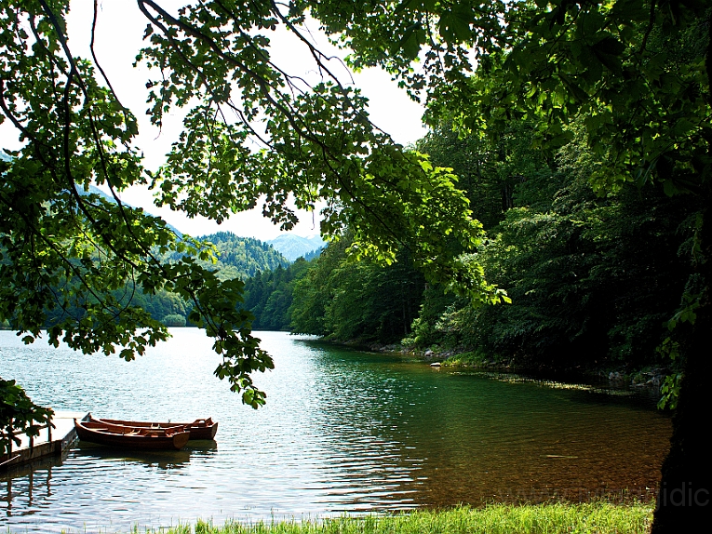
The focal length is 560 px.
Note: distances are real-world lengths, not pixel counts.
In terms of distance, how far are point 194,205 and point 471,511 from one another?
565cm

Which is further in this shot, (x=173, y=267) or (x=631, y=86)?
(x=173, y=267)

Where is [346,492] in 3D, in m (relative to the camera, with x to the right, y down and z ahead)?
(-0.16, 4.23, 10.50)

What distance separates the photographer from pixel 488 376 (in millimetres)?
27110

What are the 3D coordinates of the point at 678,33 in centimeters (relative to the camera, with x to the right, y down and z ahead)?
(160, -116, 267)

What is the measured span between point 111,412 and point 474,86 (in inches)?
765

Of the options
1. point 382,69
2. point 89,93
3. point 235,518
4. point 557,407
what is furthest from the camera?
point 557,407

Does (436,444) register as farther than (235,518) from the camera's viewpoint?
Yes

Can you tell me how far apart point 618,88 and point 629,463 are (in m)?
10.7

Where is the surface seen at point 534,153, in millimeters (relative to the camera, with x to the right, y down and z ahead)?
(10416, -6584, 31908)

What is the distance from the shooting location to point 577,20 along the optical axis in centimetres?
241

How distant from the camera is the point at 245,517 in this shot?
925 cm

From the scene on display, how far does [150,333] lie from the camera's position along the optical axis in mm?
4592

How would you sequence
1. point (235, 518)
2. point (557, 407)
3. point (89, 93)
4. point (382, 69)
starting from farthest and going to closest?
point (557, 407) > point (235, 518) > point (382, 69) > point (89, 93)

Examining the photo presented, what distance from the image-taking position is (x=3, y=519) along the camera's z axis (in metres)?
9.72

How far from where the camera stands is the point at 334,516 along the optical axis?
29.3 ft

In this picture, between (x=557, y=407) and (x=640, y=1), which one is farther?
(x=557, y=407)

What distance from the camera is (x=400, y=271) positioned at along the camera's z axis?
5458cm

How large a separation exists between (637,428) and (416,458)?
6.33 meters

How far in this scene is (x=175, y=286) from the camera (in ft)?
12.7

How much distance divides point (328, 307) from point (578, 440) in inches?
2406

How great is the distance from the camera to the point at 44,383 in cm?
2795

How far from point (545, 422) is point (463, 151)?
94.4 ft
